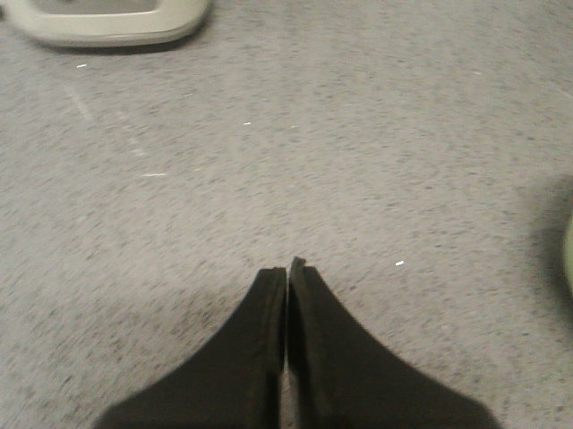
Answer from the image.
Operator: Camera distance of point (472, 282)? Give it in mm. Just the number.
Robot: 275
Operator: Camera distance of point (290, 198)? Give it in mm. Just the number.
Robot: 296
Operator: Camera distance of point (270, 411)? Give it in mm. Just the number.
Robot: 74
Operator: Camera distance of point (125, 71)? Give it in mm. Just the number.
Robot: 339
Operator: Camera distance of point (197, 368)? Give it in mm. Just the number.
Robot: 71
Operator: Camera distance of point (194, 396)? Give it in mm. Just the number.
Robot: 63
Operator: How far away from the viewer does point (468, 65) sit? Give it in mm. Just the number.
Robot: 363
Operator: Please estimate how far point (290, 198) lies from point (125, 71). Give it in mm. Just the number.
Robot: 165
